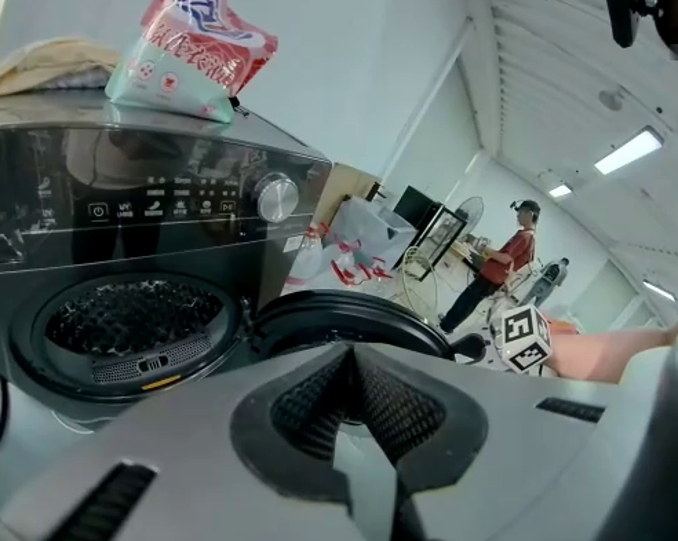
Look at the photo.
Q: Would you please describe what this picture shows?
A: A gripper is in front of a dark front-loading washing machine with its door open, in a white room where people are standing in the background.
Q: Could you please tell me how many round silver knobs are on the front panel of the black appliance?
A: One
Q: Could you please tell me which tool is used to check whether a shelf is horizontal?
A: A spirit level
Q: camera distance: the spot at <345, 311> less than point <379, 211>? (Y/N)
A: Y
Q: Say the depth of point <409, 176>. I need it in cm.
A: Point <409, 176> sits about 225.3 centimeters away.
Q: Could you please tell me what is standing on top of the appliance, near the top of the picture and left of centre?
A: A red, white and pale green plastic packet
